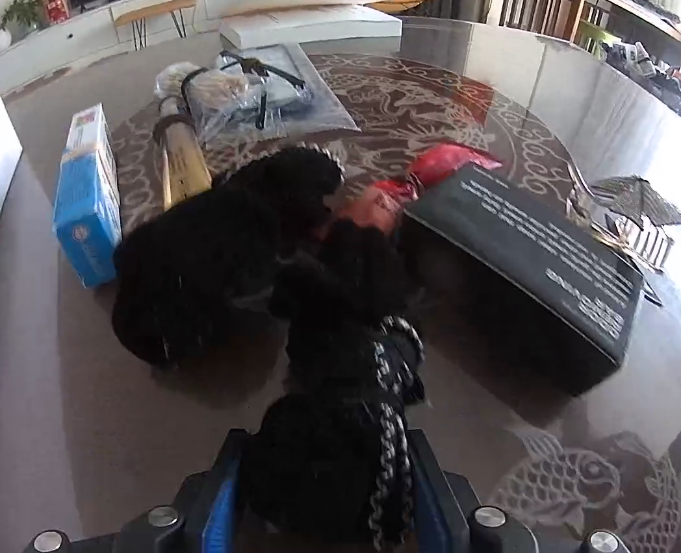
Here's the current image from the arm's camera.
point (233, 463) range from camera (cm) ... 9.2
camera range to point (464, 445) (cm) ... 12.4
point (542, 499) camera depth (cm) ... 11.0
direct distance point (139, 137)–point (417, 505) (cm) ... 29.0
